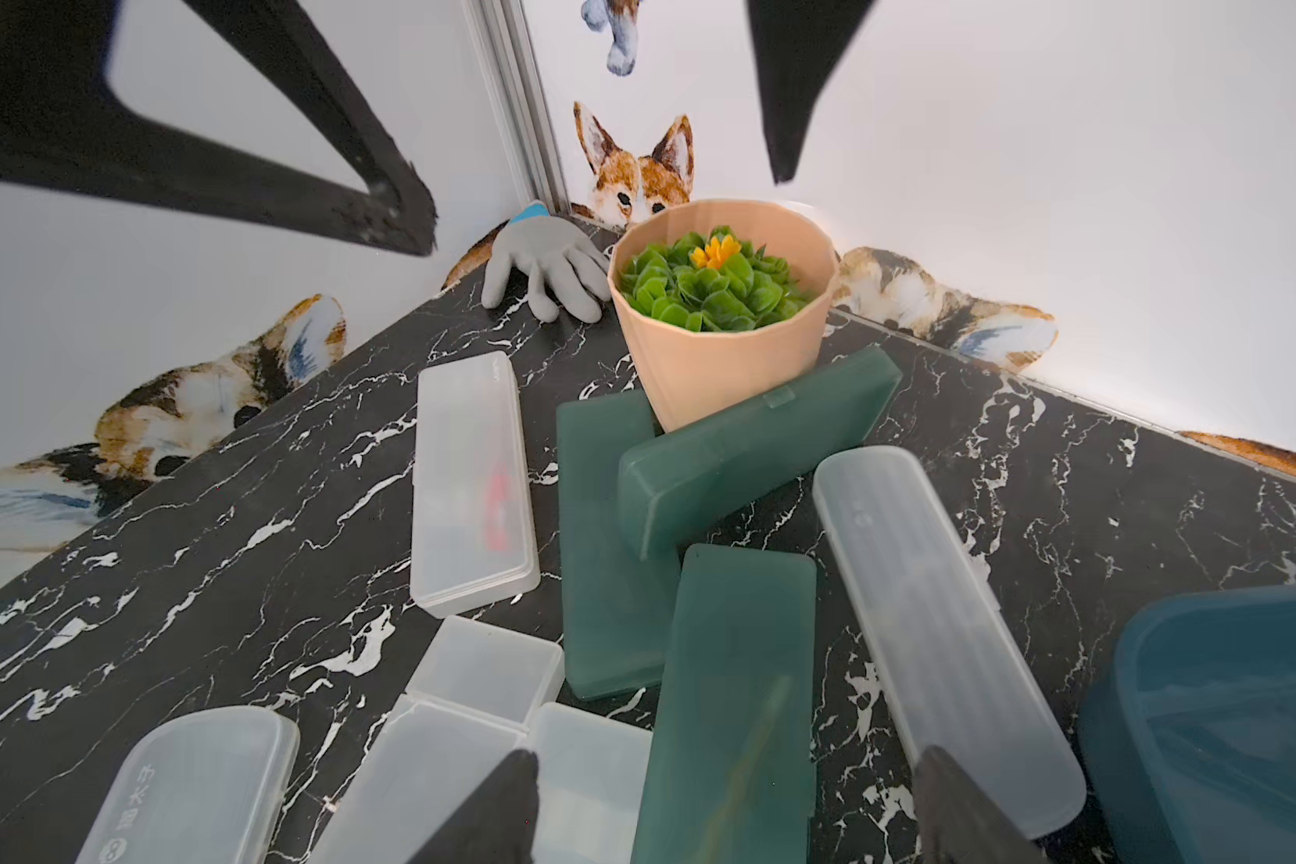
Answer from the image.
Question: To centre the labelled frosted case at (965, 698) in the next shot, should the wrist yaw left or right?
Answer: right

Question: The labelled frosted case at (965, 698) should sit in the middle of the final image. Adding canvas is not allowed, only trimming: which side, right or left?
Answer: left

